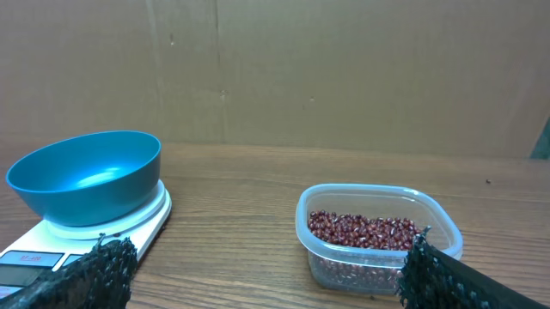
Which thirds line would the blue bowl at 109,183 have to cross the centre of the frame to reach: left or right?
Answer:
Right.
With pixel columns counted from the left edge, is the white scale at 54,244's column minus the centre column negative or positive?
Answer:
Negative.
